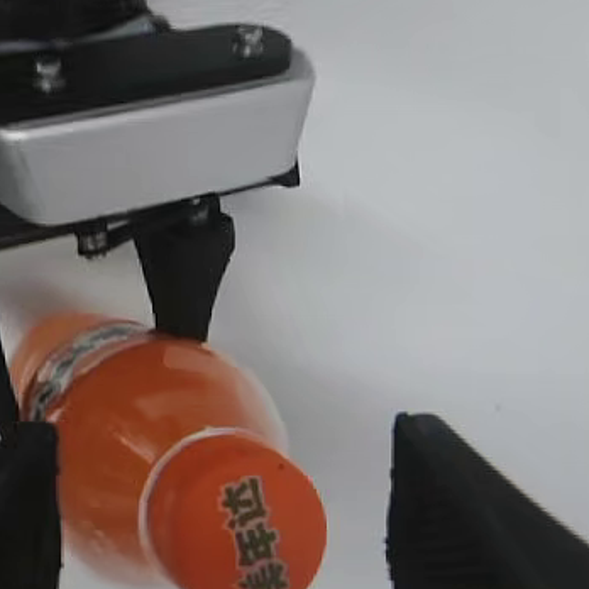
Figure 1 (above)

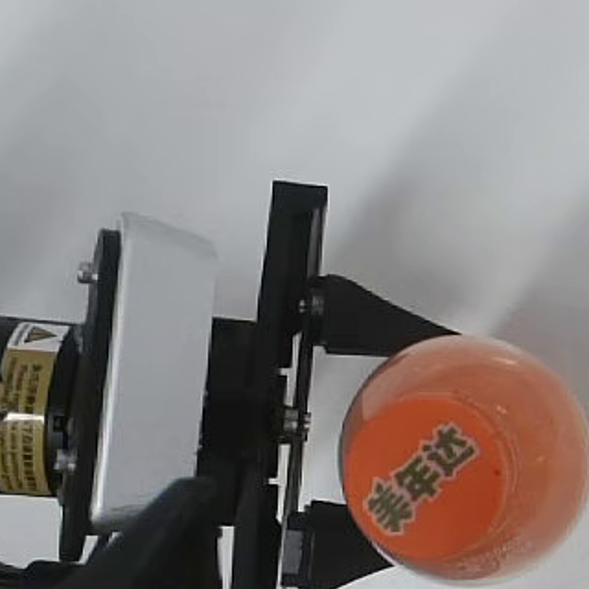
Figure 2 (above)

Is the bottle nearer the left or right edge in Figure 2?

Right

